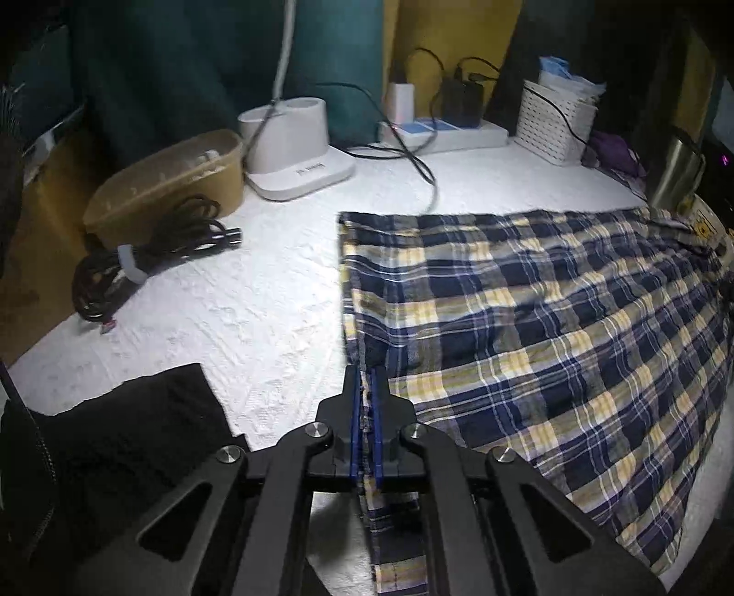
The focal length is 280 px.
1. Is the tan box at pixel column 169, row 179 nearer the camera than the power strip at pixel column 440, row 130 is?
yes
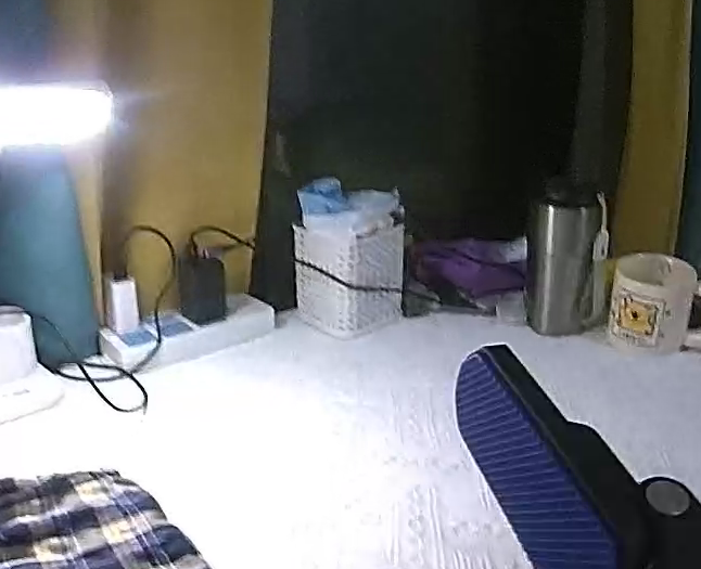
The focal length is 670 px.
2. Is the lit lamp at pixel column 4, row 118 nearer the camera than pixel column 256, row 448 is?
yes
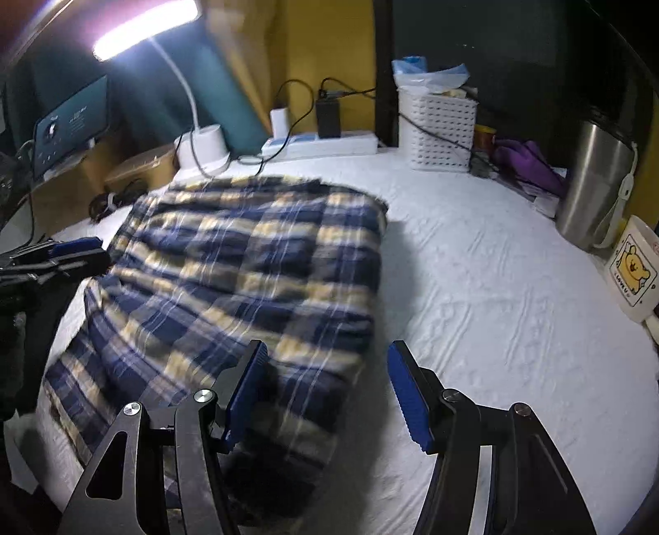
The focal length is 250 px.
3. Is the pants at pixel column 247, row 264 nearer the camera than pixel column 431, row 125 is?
yes
